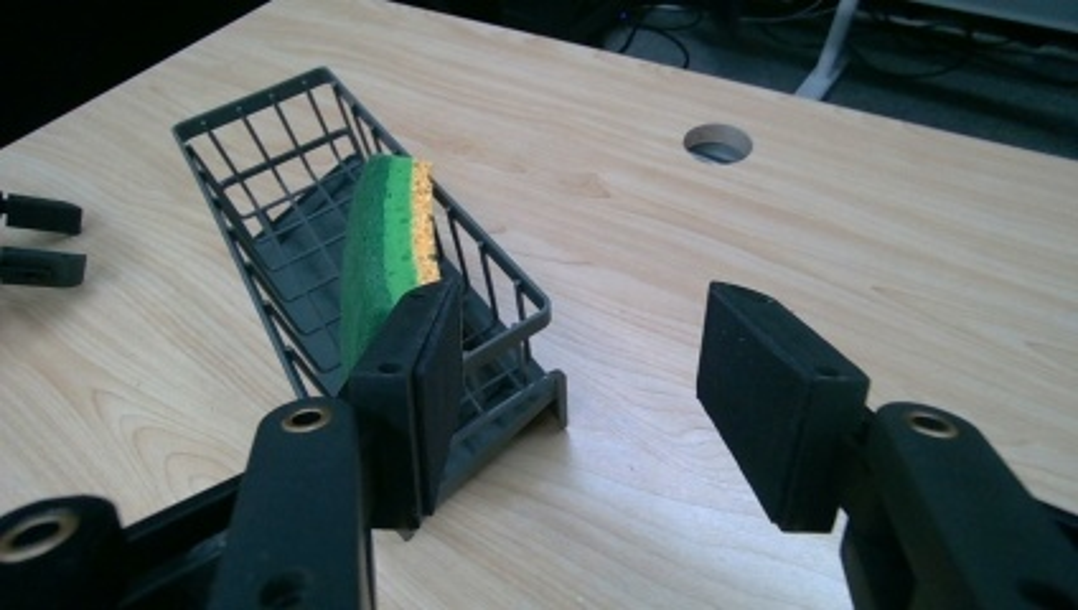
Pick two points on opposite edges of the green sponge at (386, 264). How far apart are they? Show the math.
Real size ≈ 3.8 cm
Edges: (344, 264), (436, 264)
Size in the image = 436 − 344 = 92 px
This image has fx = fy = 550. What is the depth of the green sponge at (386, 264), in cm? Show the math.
Depth = focal length × real size / size in the image = 550 × 3.8 / 92 = 22.7 cm
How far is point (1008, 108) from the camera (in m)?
1.451
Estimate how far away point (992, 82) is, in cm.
152.5
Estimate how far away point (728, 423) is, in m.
0.093
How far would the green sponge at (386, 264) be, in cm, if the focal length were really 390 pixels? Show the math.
Depth = focal length × real size / size in the image = 390 × 3.8 / 92 = 16.1 cm
